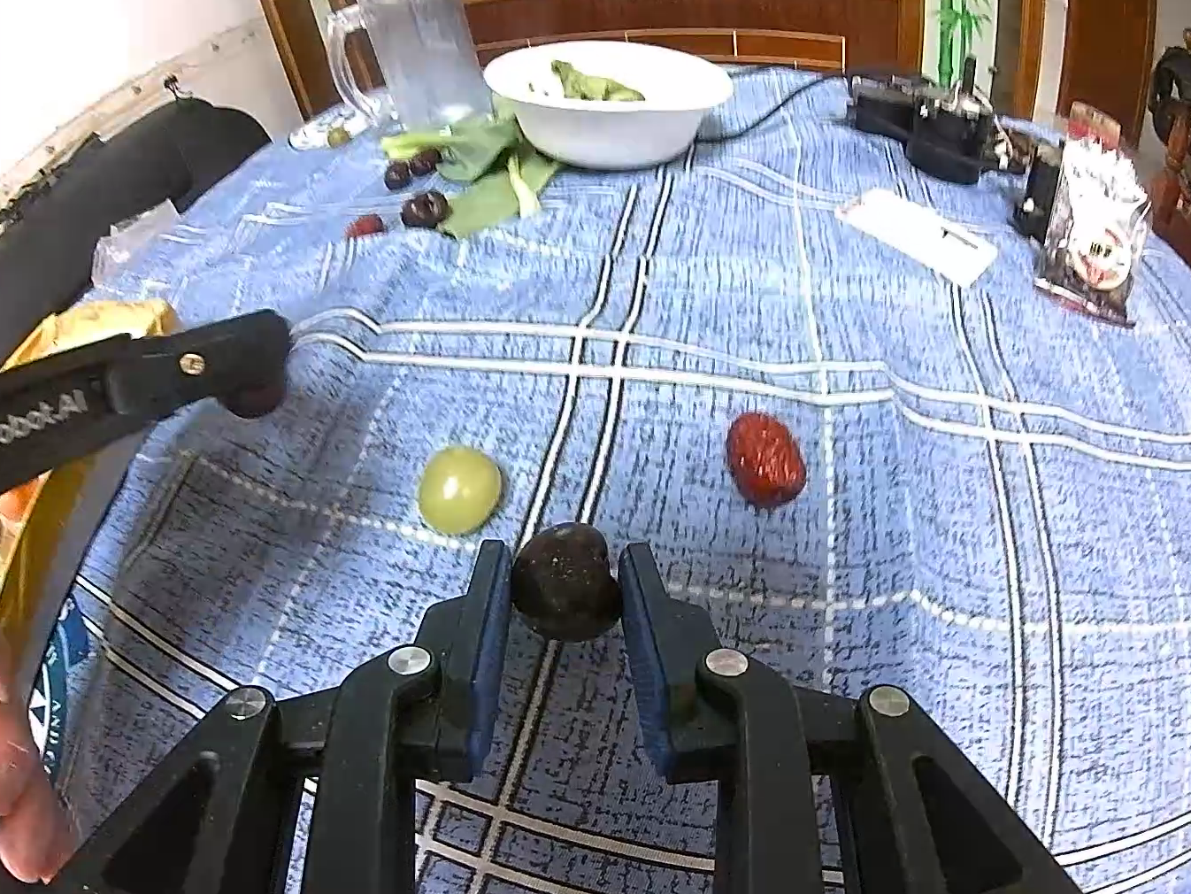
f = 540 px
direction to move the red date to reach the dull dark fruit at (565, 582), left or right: left
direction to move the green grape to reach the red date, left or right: right
